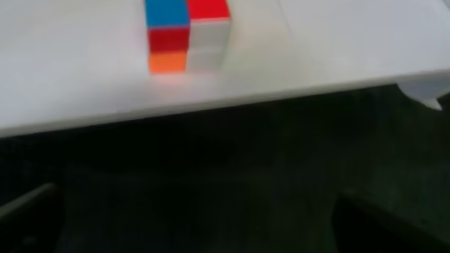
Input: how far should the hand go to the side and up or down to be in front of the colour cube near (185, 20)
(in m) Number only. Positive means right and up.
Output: [-0.010, 0.037]
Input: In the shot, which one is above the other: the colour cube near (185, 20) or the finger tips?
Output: the colour cube near (185, 20)
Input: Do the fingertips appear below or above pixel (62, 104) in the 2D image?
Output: below
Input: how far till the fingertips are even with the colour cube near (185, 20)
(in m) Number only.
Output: 0.103
